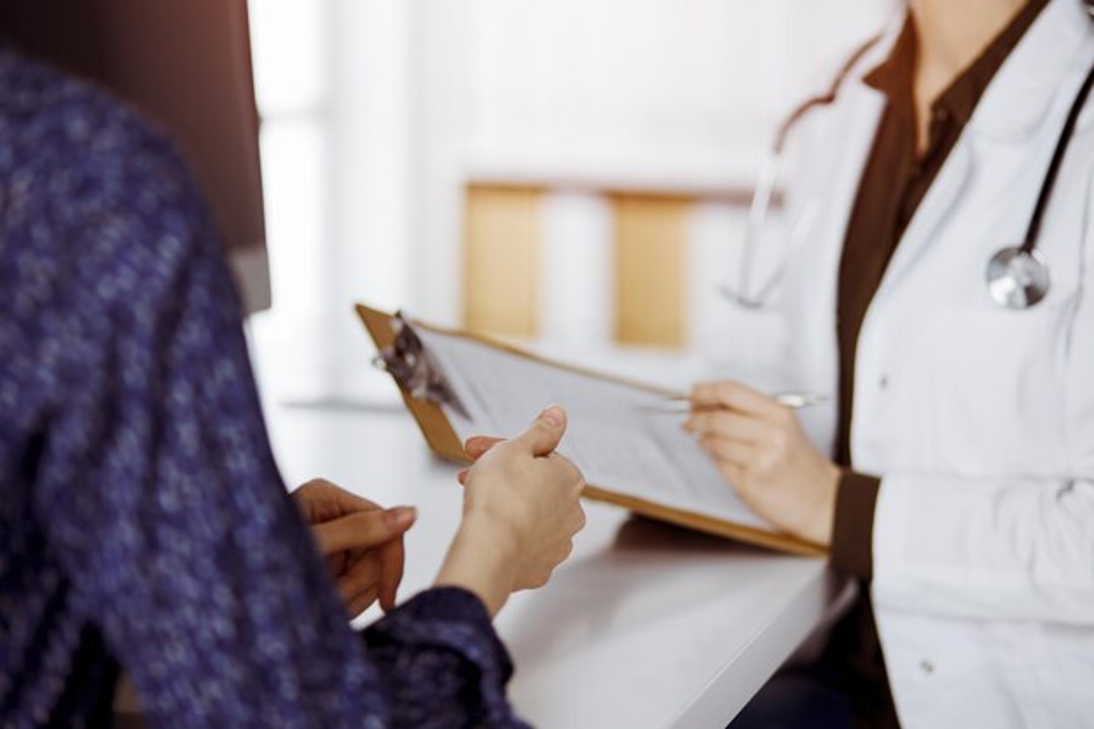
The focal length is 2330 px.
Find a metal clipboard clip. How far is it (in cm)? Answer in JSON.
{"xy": [416, 367], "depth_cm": 147.9}
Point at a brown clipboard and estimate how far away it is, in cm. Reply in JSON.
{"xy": [643, 507], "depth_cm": 152.5}
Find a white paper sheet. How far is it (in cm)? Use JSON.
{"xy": [591, 429], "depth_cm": 156.4}
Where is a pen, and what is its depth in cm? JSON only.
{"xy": [778, 397], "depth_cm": 169.8}
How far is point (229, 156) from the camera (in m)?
1.52
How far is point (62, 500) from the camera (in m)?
1.04
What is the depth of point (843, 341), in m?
1.79
